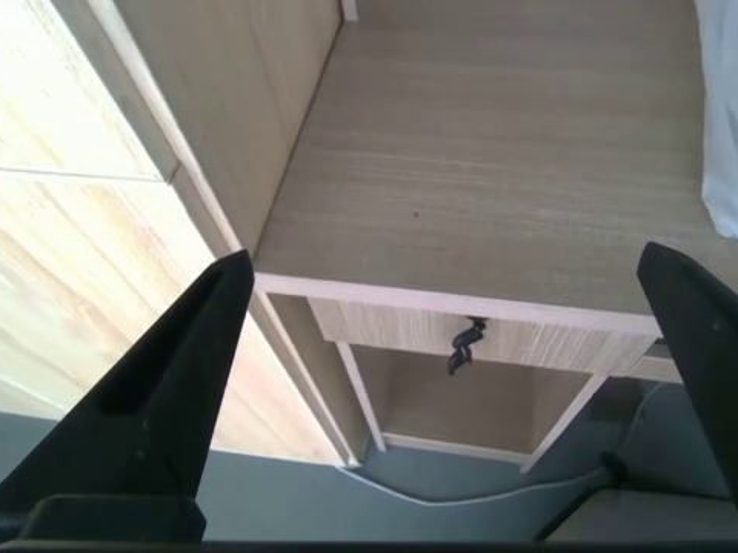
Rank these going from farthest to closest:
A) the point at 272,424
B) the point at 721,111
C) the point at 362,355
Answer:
the point at 272,424 → the point at 362,355 → the point at 721,111

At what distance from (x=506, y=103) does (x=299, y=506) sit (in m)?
0.829

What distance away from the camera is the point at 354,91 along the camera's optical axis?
19.45 inches

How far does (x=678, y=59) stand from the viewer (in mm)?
488

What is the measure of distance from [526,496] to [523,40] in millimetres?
797

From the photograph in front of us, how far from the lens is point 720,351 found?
94 millimetres

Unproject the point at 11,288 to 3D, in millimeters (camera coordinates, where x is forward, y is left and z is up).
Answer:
(451, 309, -10)

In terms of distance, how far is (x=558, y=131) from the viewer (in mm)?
445

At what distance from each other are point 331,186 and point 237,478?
0.784m

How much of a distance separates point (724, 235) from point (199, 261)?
0.390 metres

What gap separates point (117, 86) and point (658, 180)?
1.289 ft

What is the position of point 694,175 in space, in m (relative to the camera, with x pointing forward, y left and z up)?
(0.405, -0.271, 0.084)

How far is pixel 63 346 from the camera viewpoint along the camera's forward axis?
56.3 cm

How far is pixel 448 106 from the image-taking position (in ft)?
1.551

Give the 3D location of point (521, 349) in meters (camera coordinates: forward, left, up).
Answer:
(0.454, -0.140, -0.068)

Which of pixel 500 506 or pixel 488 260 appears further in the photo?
pixel 500 506

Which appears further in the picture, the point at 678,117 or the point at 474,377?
the point at 474,377

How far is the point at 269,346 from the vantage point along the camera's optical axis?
48.1 centimetres

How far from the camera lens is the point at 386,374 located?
2.952 ft

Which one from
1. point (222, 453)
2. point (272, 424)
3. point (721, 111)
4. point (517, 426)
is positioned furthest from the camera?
point (222, 453)

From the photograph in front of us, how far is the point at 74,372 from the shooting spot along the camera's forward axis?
0.639 metres

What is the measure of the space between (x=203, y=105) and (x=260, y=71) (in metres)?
0.093

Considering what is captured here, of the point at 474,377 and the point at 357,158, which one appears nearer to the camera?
the point at 357,158
